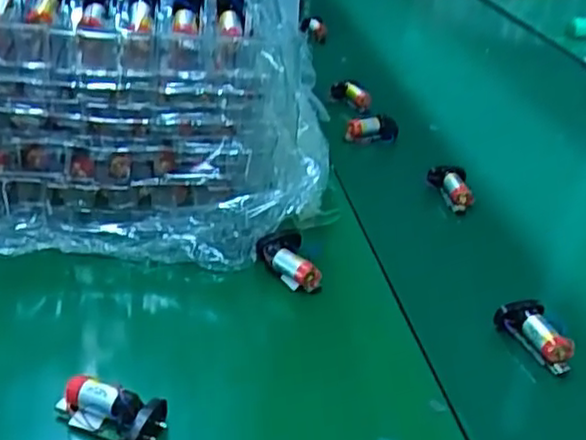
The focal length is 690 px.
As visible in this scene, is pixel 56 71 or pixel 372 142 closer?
pixel 56 71

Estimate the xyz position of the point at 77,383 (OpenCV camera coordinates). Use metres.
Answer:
(-0.107, 0.082, 0.340)

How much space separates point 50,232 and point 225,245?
0.116m

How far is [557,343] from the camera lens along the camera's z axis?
41.0cm

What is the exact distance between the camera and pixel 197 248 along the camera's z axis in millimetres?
461

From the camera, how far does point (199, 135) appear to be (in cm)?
43.5

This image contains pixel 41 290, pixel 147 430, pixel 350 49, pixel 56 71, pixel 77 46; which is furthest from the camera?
pixel 350 49

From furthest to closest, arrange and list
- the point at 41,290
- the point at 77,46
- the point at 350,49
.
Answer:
the point at 350,49 → the point at 41,290 → the point at 77,46

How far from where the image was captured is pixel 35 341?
0.495 meters

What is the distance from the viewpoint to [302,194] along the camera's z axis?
46.2 centimetres

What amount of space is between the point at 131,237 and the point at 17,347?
0.127 metres

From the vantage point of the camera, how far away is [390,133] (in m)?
0.680

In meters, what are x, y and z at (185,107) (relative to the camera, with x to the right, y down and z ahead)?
(-0.064, -0.067, 0.411)

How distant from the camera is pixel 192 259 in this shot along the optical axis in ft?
1.514

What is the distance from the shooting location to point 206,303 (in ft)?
1.607

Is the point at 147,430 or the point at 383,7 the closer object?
the point at 147,430

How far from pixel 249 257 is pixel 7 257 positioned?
0.160 m

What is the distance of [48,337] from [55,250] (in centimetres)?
7.9

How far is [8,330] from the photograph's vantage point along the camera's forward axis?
488 millimetres

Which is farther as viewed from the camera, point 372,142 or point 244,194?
point 372,142

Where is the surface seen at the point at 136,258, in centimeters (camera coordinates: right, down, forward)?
(-10.6, 2.6, 46.3)

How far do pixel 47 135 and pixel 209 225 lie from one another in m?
0.117

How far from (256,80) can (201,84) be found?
0.113 feet
